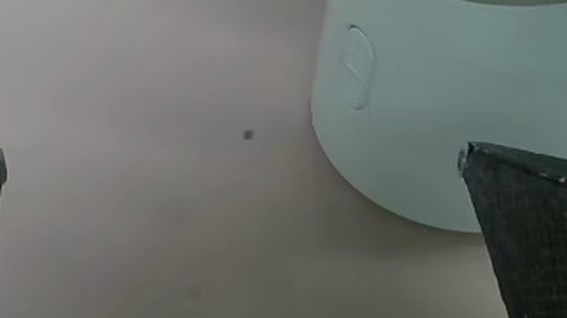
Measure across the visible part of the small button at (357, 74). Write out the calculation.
Physical size: about 1.8 cm
Edge pixels: (357, 27), (357, 109)
Apparent size = 109 - 27 = 82 px
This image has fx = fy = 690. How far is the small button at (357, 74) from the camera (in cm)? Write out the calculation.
Depth = focal length * physical size / apparent size = 690 * 1.8 / 82 = 15.1 cm
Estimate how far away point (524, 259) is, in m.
0.086
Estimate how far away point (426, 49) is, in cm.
13.1
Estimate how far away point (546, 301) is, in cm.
8.0
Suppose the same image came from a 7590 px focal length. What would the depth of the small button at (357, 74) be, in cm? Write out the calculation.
Depth = focal length * physical size / apparent size = 7590 * 1.8 / 82 = 166.6 cm
